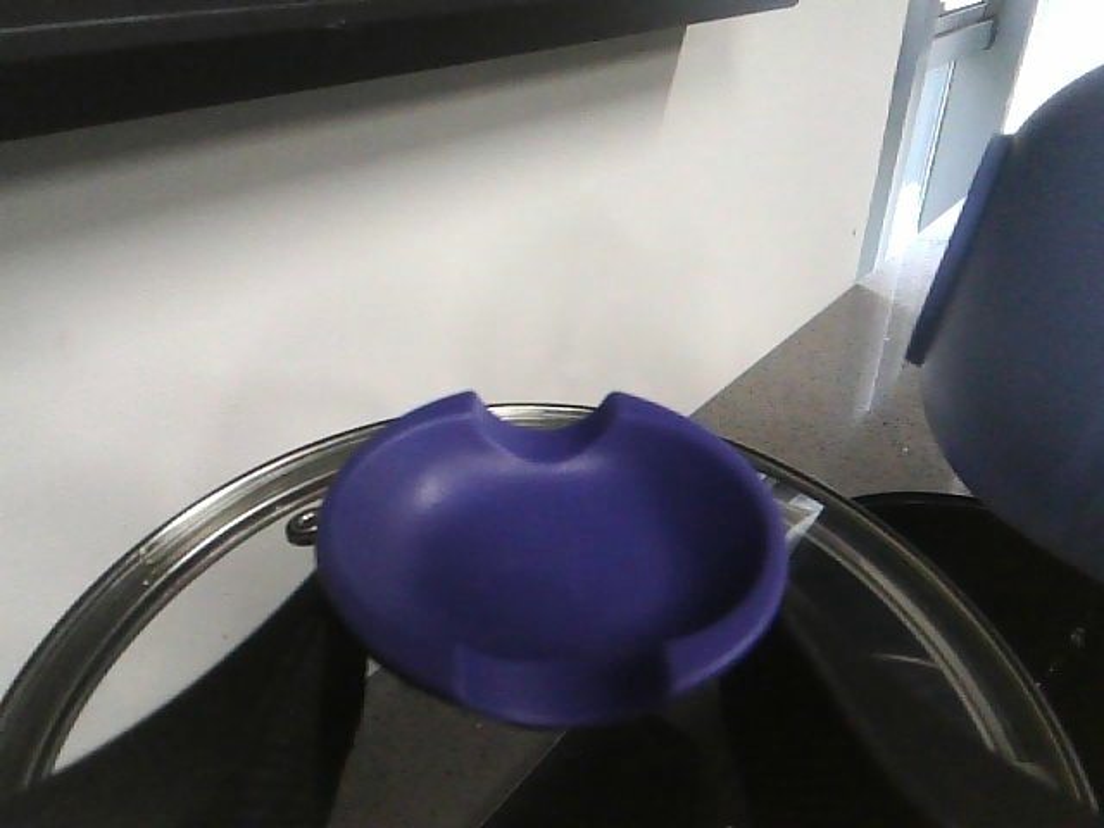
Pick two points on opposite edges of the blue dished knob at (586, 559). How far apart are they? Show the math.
Physical span ~ 5.2 cm
Edge pixels: (318, 557), (787, 562)
Span in the image = sqrt((787 - 318)**2 + (562 - 557)**2) = 469 px
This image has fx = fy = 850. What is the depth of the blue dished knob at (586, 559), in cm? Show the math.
Distance from the camera = focal length * physical span / span in the image = 850 * 5.2 / 469 = 9.4 cm
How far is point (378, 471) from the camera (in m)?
0.106
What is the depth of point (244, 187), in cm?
29.4
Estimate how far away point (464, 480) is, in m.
0.111
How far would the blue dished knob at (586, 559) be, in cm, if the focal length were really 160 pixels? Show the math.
Distance from the camera = focal length * physical span / span in the image = 160 * 5.2 / 469 = 1.8 cm
